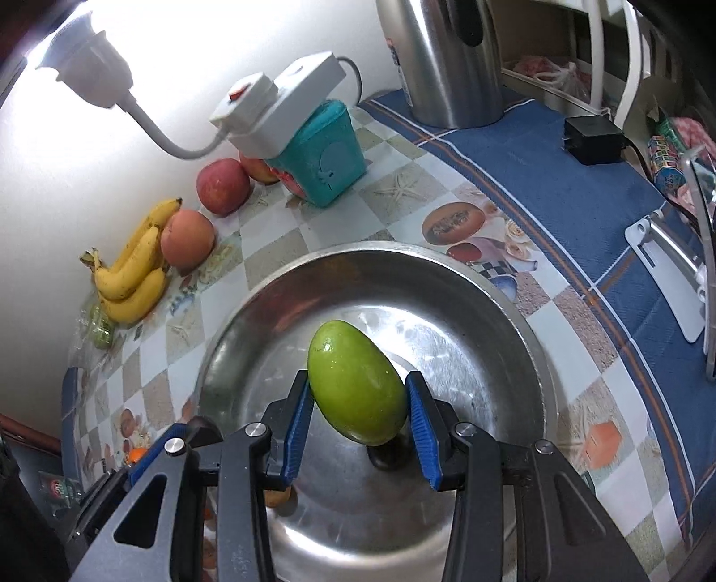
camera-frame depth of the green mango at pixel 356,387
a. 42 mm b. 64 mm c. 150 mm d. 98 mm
d
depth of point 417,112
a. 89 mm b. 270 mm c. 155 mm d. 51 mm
b
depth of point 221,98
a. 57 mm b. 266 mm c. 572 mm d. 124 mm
b
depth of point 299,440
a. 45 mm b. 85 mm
b
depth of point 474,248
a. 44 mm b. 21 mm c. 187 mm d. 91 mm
c
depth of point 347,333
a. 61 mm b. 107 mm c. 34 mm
b
